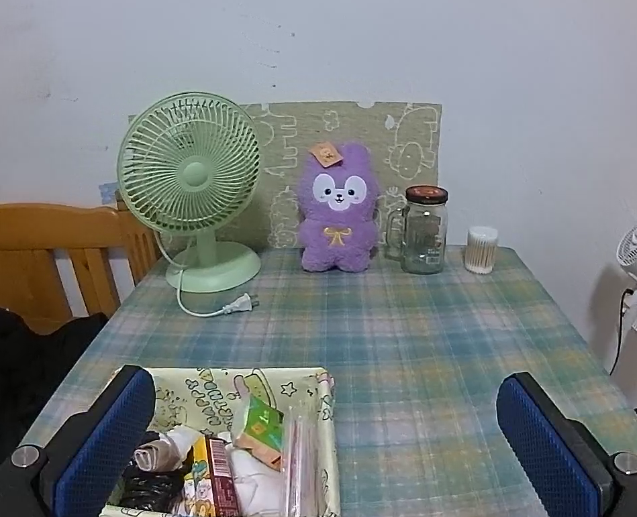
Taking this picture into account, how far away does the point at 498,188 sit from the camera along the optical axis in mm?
750

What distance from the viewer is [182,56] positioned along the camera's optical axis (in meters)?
0.66

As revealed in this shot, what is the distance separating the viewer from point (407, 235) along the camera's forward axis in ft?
2.26

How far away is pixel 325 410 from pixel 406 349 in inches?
9.47

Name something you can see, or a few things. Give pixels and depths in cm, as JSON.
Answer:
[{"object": "red carton", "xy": [225, 476], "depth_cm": 25.9}, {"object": "plaid tablecloth", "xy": [453, 353], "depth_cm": 50.0}, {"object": "wooden bed headboard", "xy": [30, 246], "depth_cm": 80.6}, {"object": "green desk fan", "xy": [192, 184], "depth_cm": 54.7}, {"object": "patterned board", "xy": [412, 145], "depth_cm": 72.7}, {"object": "green packet", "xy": [260, 425], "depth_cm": 31.0}]

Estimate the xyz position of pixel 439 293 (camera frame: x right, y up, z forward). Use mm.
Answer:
(192, -56, 638)

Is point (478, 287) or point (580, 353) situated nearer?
point (580, 353)

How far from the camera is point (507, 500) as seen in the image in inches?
11.73

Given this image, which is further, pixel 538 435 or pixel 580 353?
pixel 580 353

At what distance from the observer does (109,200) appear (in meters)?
0.78

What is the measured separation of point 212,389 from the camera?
343 millimetres

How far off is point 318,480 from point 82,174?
772mm

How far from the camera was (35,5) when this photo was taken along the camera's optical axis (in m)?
0.59

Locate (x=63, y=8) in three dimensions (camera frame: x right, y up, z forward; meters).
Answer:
(-0.521, 0.505, 0.605)

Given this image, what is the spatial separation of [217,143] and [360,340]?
333mm

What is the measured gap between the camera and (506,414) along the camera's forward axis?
0.10 m

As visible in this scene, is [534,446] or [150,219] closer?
[534,446]

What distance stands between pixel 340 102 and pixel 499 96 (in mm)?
298
